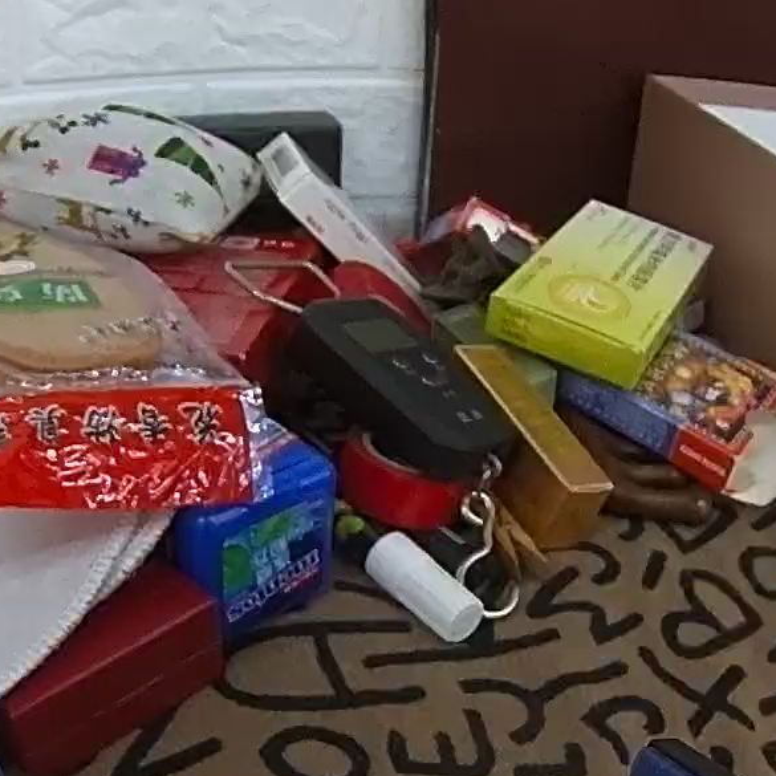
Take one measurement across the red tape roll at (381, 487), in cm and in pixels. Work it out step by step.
Physical size ≈ 4.5 cm
Edges: (339, 463), (454, 517)
Size in pixels = sqrt((454 - 339)^2 + (517 - 463)^2) = 127 px
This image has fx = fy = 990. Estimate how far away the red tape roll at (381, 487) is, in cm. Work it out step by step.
Distance = focal length * physical size / size in pixels = 990 * 4.5 / 127 = 35.1 cm
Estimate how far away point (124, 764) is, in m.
0.277
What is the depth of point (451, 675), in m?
0.311
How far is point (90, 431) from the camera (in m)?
0.258
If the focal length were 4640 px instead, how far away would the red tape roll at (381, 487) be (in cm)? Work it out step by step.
Distance = focal length * physical size / size in pixels = 4640 * 4.5 / 127 = 164.4 cm
